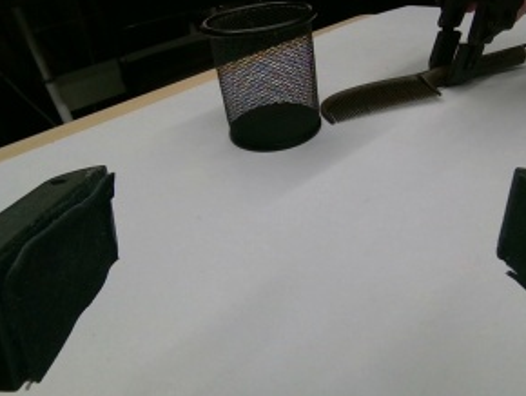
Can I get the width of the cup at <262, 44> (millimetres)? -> 75mm
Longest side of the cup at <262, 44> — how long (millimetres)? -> 119mm
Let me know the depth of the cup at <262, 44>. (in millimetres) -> 283mm
